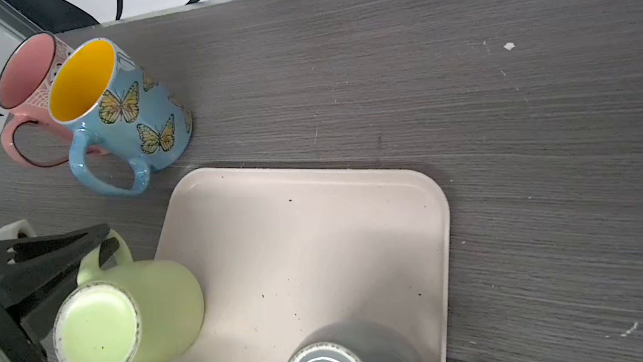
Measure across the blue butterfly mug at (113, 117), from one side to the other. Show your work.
True size ≈ 10.5 cm
Edges: (69, 162), (152, 78)
Size in the image = √((152 − 69)² + (162 − 78)²) = 118 px
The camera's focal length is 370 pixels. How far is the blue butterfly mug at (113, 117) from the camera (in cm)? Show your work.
Distance = focal length × true size / size in the image = 370 × 10.5 / 118 = 32.9 cm
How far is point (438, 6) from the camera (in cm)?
35.7
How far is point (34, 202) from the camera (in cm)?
50.1
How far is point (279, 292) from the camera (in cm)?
31.9
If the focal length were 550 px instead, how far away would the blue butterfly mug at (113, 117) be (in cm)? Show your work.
Distance = focal length × true size / size in the image = 550 × 10.5 / 118 = 48.9 cm
